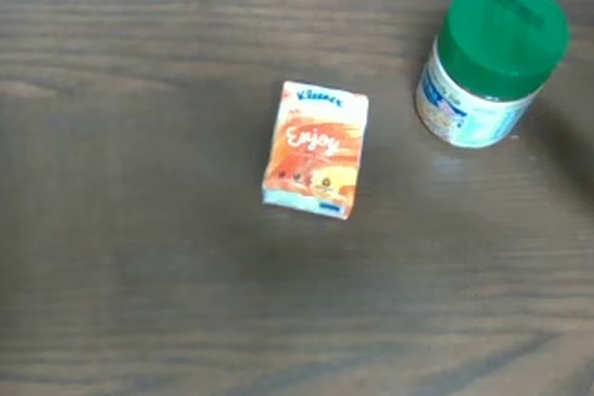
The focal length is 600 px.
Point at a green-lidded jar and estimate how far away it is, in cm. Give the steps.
Location: (499, 50)
Edge pixels: (438, 37), (540, 88)
Span in the image = √((540 − 438)² + (88 − 37)²) = 114 px
True span ≈ 6.0 cm
Distance from the camera = focal length × true span ÷ span in the image = 600 × 6.0 ÷ 114 = 31.6 cm
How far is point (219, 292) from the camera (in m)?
0.336
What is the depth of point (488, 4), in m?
0.318
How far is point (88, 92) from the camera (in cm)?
37.8
